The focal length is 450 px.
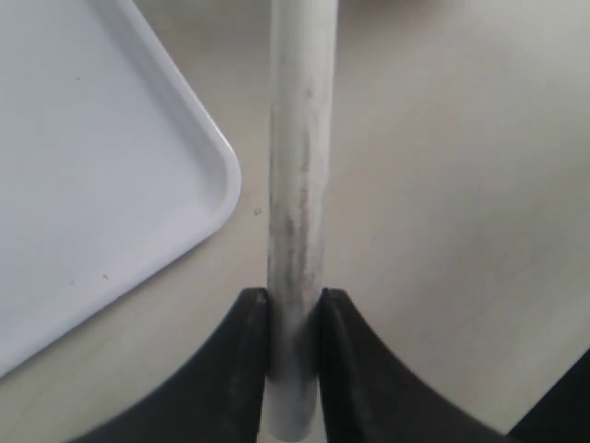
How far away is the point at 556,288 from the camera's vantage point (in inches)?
9.82

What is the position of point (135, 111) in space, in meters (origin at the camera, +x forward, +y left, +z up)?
(0.225, 0.078, 0.044)

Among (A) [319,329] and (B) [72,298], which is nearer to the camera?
(A) [319,329]

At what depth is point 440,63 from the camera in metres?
0.24

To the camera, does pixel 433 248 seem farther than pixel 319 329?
Yes

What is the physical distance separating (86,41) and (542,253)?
10.20 inches

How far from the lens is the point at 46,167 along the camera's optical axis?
223 millimetres

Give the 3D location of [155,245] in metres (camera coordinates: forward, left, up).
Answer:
(0.227, 0.069, -0.022)

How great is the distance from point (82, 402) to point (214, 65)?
0.18m

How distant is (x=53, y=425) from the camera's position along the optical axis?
9.04 inches

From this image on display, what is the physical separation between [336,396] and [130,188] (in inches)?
6.72

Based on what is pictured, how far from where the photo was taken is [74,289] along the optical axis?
0.23 meters

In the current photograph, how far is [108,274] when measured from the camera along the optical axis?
226 mm

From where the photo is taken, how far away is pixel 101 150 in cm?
22.5

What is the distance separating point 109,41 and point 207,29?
4.8cm

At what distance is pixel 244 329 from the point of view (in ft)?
0.30

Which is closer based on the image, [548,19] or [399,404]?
[399,404]
